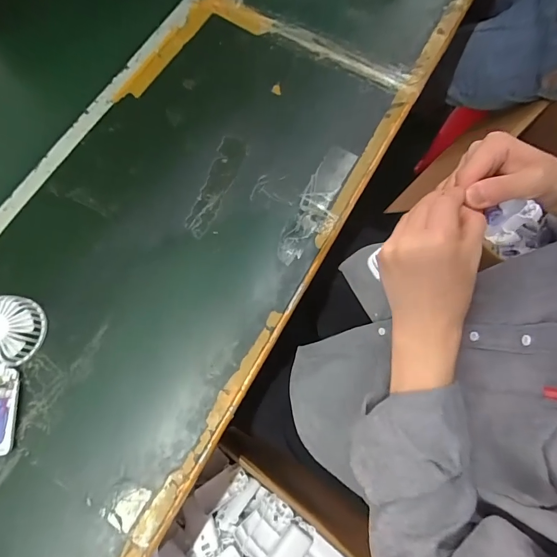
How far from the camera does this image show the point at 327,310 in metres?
0.63

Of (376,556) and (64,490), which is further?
(64,490)

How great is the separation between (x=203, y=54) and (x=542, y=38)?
2.387 ft

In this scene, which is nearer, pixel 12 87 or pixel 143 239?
pixel 143 239

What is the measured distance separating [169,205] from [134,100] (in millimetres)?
188

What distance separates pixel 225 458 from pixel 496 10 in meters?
1.16

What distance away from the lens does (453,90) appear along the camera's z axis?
2.940 ft

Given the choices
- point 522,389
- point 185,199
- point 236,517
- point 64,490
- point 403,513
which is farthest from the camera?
point 236,517

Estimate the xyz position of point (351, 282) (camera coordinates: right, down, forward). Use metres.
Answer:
(0.122, 0.005, 0.627)

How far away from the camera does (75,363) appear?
1.527ft

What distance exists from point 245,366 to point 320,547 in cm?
38.4

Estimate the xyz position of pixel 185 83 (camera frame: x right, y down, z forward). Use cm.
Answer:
(-14.7, -30.7, 56.2)

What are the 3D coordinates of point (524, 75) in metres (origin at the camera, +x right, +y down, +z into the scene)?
(0.541, -0.448, 0.810)

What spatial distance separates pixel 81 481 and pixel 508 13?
1.21m

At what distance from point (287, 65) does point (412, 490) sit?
0.58m

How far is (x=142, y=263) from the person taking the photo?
50.4 cm

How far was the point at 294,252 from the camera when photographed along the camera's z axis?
0.50 m

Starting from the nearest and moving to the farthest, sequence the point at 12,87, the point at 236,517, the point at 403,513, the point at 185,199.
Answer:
1. the point at 403,513
2. the point at 185,199
3. the point at 236,517
4. the point at 12,87

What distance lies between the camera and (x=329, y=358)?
587 millimetres

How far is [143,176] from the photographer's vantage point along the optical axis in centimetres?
53.5

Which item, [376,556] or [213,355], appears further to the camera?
[213,355]

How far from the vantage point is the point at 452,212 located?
0.28 meters

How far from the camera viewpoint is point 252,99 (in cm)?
57.1
